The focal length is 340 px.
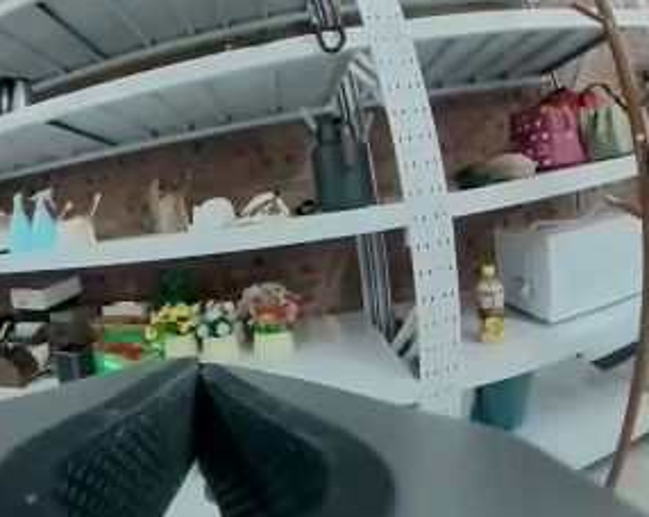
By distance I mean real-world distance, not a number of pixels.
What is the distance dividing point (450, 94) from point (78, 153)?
1630mm

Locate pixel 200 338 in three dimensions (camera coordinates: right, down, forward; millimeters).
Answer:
(-413, 292, 1156)

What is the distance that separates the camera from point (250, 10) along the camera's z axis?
1.147 metres

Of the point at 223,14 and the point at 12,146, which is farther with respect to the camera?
the point at 223,14

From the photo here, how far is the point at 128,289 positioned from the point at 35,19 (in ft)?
3.951

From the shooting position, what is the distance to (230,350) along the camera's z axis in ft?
3.511

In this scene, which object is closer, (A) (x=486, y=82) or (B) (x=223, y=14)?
(B) (x=223, y=14)

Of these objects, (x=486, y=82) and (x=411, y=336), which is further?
(x=486, y=82)

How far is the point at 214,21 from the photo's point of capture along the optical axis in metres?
1.155

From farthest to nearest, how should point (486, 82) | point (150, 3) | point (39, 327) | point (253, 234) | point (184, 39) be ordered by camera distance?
1. point (486, 82)
2. point (184, 39)
3. point (39, 327)
4. point (150, 3)
5. point (253, 234)

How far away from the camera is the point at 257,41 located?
1307 mm

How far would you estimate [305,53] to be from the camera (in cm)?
72.3

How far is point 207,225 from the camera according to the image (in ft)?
2.815

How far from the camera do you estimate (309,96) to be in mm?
1128

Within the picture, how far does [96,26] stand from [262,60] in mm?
824

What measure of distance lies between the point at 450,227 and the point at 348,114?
2.357 ft

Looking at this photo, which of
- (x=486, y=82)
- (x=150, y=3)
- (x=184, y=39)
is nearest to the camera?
(x=150, y=3)

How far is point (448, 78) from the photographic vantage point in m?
1.315

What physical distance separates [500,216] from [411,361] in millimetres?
841

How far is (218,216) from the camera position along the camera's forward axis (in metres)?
0.881

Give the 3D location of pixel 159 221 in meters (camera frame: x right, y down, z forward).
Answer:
(-0.515, -0.110, 1.008)

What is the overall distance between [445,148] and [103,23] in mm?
1497

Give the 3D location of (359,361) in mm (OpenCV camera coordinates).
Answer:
(106, 292, 1022)
